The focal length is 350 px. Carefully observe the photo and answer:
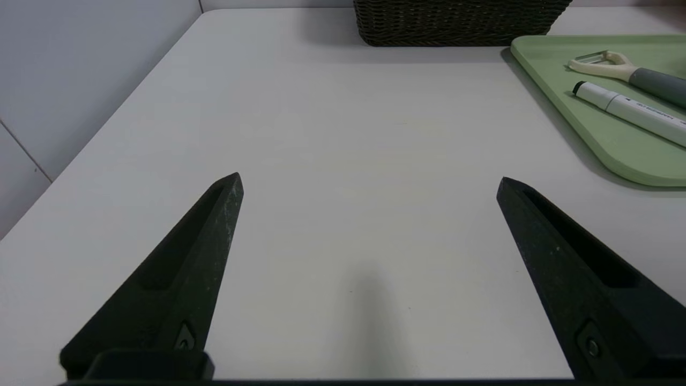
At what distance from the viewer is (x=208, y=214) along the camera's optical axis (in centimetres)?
9.7

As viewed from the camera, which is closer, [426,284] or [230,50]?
[426,284]

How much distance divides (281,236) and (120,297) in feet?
0.50

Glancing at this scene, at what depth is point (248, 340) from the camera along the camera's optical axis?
176 mm

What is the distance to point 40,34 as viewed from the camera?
278 millimetres

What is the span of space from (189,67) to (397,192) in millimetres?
305

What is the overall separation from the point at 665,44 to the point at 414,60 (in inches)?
12.43

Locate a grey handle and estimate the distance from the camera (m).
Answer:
(659,85), 0.330 m

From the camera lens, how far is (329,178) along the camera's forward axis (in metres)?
0.26

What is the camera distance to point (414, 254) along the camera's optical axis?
0.693 feet

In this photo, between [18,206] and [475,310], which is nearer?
[475,310]

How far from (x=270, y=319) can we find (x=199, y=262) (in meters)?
0.11

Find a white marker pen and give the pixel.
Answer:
[629,110]

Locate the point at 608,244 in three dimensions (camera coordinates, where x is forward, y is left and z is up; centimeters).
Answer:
(21.5, -16.7, -3.1)

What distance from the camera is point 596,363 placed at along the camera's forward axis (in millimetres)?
74

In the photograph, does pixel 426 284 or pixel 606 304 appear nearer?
pixel 606 304

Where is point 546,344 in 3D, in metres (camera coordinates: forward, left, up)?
(0.172, -0.103, -0.075)

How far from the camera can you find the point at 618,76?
0.36m

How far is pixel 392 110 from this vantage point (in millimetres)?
329
